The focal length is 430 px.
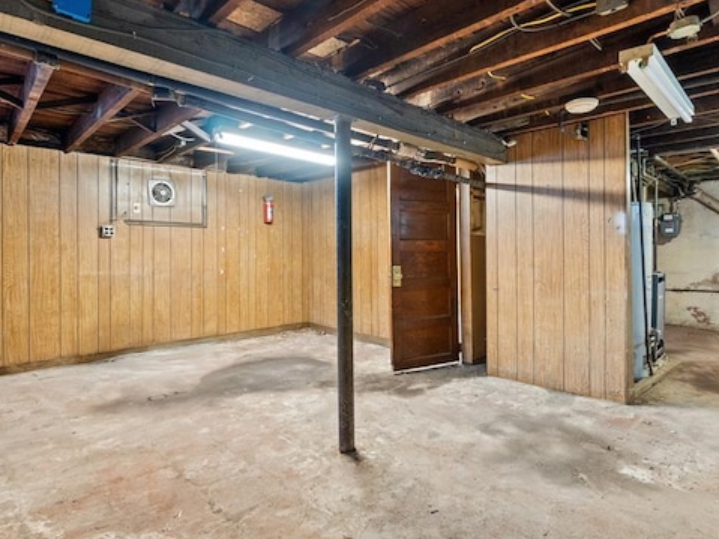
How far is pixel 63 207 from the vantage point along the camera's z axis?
4645 mm

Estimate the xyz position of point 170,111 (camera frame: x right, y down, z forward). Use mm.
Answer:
(-1594, -1331, 3565)

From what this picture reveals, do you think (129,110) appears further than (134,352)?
No

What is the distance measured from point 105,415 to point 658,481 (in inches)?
142

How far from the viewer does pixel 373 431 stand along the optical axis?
2952 millimetres

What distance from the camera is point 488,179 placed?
166 inches

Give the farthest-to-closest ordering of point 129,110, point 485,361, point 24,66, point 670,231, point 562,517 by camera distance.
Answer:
point 670,231 → point 485,361 → point 129,110 → point 24,66 → point 562,517

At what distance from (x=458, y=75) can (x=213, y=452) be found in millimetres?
2801

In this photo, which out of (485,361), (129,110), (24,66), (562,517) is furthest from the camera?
(485,361)

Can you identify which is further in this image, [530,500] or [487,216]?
[487,216]

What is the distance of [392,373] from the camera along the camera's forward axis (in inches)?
173

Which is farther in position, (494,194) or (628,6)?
(494,194)

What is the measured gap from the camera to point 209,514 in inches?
79.9

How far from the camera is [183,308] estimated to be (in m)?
5.60

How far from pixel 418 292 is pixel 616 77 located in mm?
2480

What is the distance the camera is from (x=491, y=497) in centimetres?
215

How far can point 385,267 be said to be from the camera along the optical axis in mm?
5779

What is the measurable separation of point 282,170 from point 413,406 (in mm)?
4004

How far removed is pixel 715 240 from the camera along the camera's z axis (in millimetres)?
6610

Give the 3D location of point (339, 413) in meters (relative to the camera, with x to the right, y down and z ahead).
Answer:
(-0.12, 0.90, 2.69)

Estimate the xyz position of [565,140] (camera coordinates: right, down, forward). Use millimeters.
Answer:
(1789, -1127, 3731)

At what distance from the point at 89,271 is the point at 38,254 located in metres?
0.51

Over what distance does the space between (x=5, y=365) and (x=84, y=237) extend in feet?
4.89
